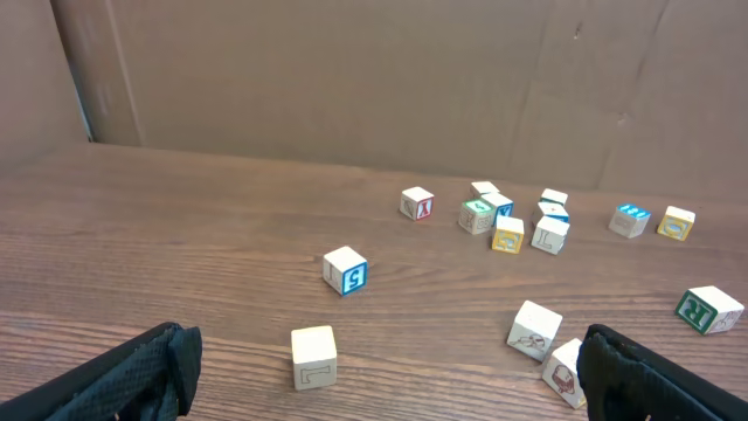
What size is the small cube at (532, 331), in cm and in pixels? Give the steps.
Physical span ≈ 4.0 cm
Edge pixels: (522, 352), (544, 308)
Span in pixels = sqrt((544 - 522)^2 + (352 - 308)^2) = 49 px
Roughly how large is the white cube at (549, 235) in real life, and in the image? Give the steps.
Physical span ≈ 3.8 cm
Edge pixels: (545, 250), (555, 219)
Span in pixels = sqrt((555 - 545)^2 + (250 - 219)^2) = 33 px
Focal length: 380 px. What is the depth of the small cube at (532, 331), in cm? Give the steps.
Distance from the camera = focal length * physical span / span in pixels = 380 * 4.0 / 49 = 31.0 cm
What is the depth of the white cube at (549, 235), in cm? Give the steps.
Distance from the camera = focal length * physical span / span in pixels = 380 * 3.8 / 33 = 43.8 cm
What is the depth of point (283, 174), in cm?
59.0
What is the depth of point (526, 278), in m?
0.397
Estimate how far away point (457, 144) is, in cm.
61.2
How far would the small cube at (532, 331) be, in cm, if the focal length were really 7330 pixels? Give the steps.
Distance from the camera = focal length * physical span / span in pixels = 7330 * 4.0 / 49 = 598.4 cm
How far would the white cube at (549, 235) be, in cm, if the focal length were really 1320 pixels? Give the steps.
Distance from the camera = focal length * physical span / span in pixels = 1320 * 3.8 / 33 = 152.0 cm
